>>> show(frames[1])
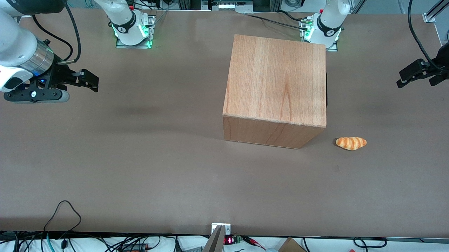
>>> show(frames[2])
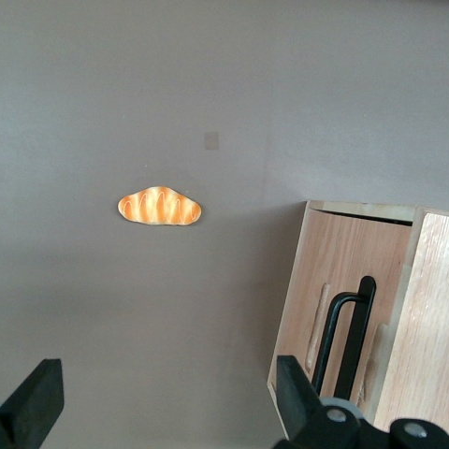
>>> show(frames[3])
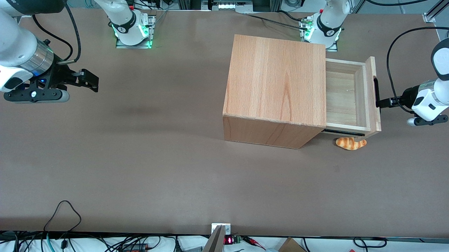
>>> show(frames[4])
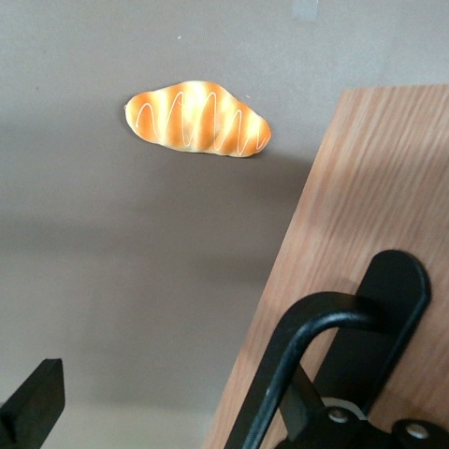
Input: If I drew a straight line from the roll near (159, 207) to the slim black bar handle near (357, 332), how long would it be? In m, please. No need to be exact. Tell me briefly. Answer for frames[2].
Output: Somewhere around 0.34m.
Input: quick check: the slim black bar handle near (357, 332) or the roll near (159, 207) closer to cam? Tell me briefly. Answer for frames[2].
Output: The slim black bar handle, I think.
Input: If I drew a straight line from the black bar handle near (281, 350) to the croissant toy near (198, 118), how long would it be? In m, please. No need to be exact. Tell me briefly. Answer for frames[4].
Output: Roughly 0.23m in a straight line.
